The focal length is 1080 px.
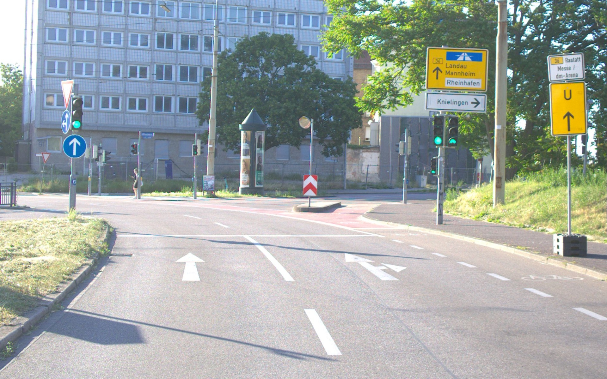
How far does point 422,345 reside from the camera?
9.64 meters

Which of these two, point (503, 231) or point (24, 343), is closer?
point (24, 343)

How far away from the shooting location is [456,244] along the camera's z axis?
74.1 feet

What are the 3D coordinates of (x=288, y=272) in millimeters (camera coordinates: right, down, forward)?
(-199, 1289, 16236)

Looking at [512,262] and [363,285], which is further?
[512,262]

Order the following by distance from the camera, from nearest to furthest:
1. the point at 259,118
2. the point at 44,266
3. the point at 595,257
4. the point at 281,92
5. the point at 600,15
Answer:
the point at 44,266, the point at 595,257, the point at 600,15, the point at 259,118, the point at 281,92

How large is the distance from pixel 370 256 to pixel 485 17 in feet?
117

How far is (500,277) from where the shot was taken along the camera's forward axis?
623 inches

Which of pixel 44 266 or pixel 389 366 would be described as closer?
pixel 389 366

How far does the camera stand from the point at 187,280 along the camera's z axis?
14.9m

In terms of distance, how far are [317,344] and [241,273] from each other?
6.56 metres

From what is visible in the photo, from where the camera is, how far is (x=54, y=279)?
13659mm

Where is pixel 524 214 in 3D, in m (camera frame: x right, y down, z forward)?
(6.17, 0.79, 30.07)

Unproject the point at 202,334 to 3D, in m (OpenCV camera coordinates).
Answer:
(-0.92, 1.38, 10.08)

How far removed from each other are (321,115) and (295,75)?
3975 millimetres

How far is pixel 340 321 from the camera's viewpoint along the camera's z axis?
11.1 metres

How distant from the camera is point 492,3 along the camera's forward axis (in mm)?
54369

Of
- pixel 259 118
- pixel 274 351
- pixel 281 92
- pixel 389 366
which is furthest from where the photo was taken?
pixel 281 92

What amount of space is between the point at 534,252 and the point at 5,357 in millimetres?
12198

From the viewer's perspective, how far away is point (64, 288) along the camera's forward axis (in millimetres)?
13101

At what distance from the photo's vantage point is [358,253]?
20016 millimetres

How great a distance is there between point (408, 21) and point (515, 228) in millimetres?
25817

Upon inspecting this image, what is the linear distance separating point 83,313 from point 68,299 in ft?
3.22
